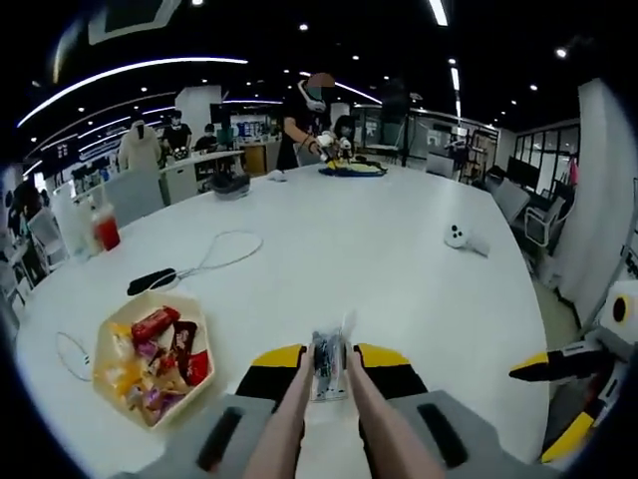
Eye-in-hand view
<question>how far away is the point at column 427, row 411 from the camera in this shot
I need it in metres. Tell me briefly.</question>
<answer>Roughly 0.04 m.</answer>
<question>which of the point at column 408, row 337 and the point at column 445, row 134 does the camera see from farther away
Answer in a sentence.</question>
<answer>It would be the point at column 445, row 134.</answer>
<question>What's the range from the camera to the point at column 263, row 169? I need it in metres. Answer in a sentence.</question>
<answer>Its depth is about 4.19 m.</answer>
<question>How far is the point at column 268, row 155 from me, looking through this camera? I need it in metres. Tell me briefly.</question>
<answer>Maybe 4.16 m.</answer>
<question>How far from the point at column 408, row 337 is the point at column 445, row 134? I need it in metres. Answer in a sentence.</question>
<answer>That's roughly 6.30 m.</answer>
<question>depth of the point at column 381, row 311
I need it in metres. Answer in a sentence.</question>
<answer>Its depth is about 0.29 m.</answer>
